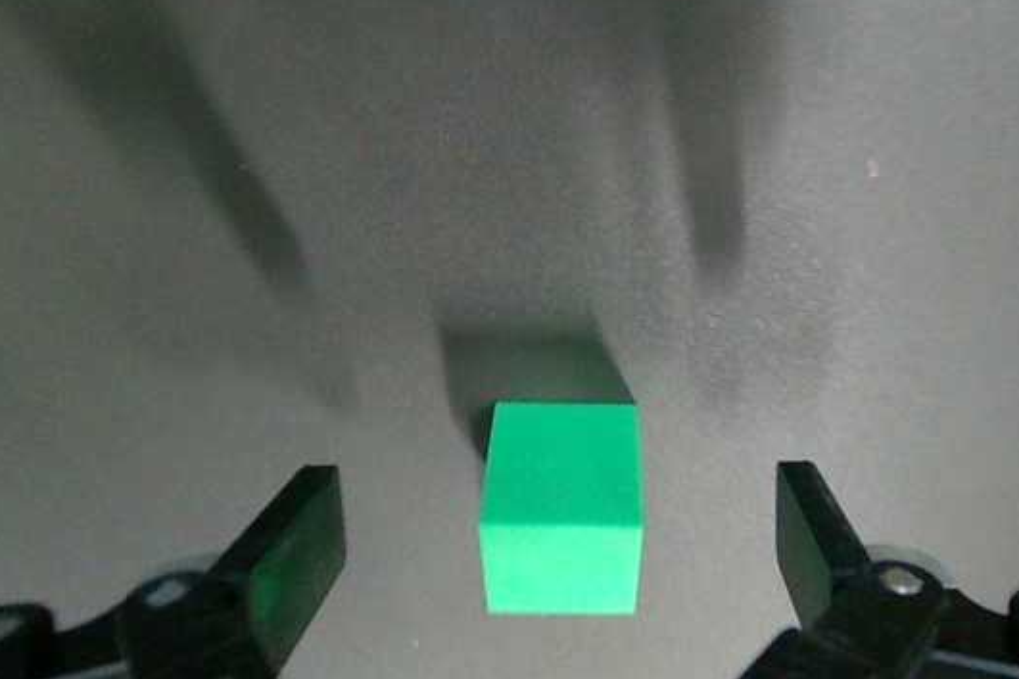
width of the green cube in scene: 0.034 m
